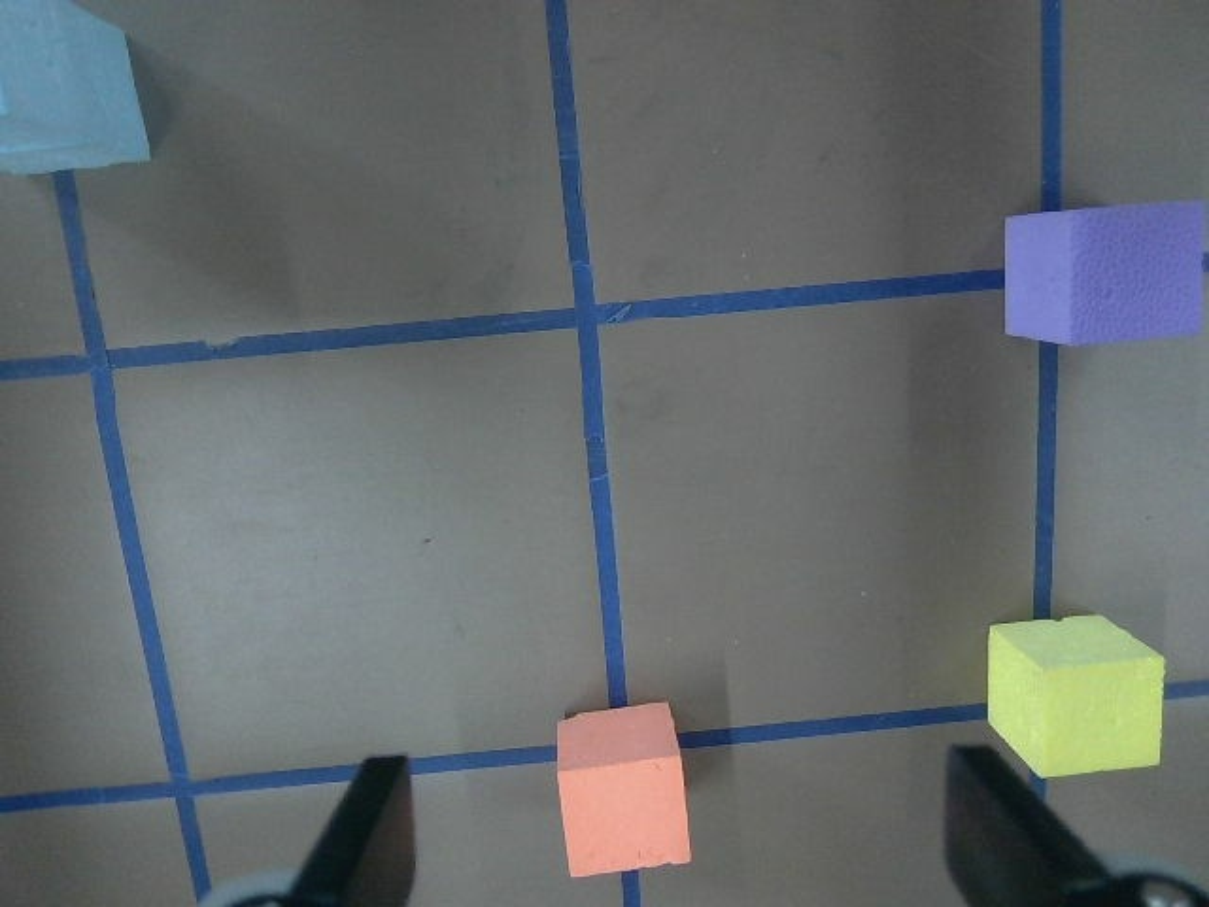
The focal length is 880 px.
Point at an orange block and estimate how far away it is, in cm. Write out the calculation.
Location: (618, 754)
Edges: (611, 711), (632, 868)
Size in pixels = sqrt((632 - 611)**2 + (868 - 711)**2) = 158 px
Real size ~ 7.7 cm
Distance from the camera = focal length * real size / size in pixels = 880 * 7.7 / 158 = 42.9 cm
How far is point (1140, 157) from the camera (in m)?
0.435
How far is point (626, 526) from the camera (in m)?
0.465
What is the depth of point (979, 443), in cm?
46.3
